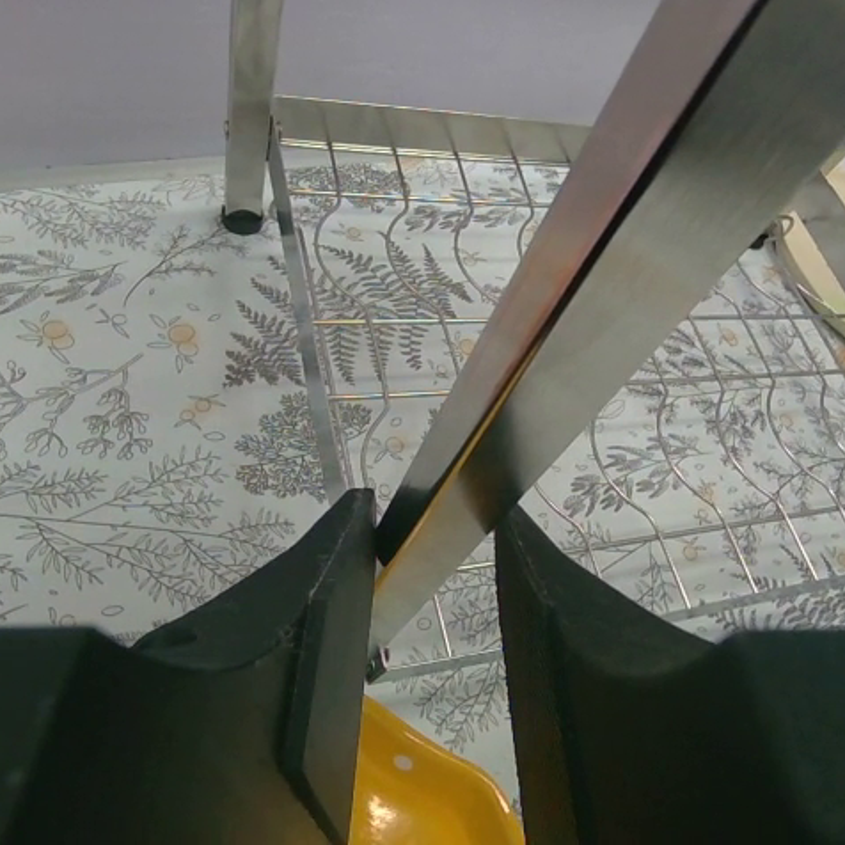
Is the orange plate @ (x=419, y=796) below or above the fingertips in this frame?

below

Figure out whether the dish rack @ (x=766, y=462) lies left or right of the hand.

right

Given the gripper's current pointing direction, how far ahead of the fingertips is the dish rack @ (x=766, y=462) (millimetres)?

around 174 mm

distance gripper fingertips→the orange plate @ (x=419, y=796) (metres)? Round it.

around 0.12 m

